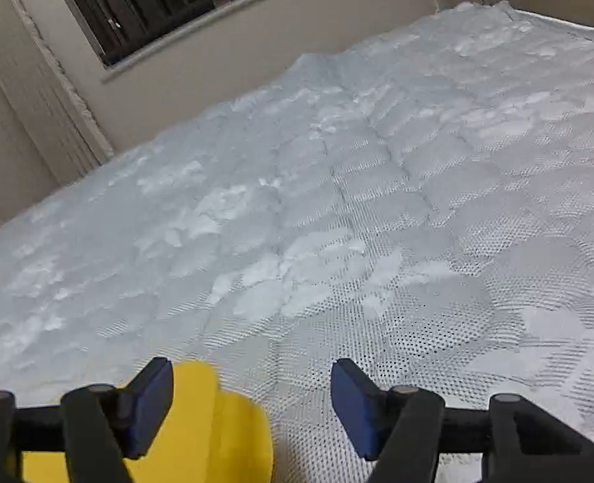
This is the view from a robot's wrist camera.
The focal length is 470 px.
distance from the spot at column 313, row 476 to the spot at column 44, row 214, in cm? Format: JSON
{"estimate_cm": 114.4}

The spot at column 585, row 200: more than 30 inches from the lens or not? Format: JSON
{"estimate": false}

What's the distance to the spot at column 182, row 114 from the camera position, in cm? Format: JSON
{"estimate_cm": 205.6}

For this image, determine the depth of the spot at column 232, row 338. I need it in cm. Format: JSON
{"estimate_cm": 35.1}

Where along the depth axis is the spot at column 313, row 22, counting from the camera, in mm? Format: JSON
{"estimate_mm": 1861}

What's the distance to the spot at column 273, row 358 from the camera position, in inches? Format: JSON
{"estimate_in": 12.3}

